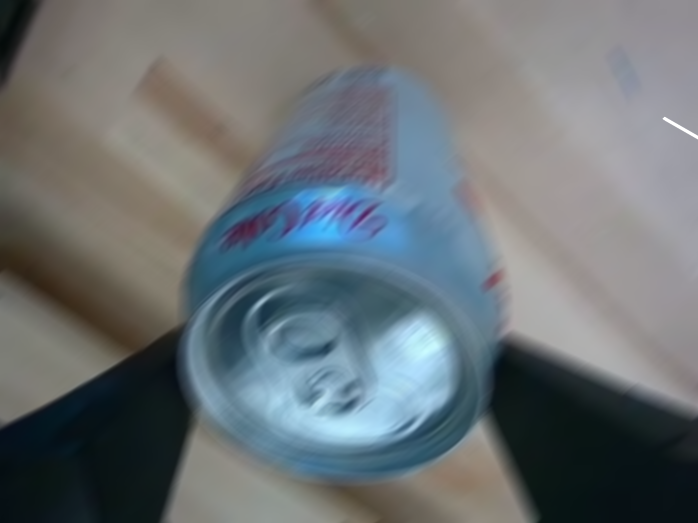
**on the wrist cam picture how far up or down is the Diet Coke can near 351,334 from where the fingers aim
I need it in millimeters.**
Target offset 13 millimeters up.

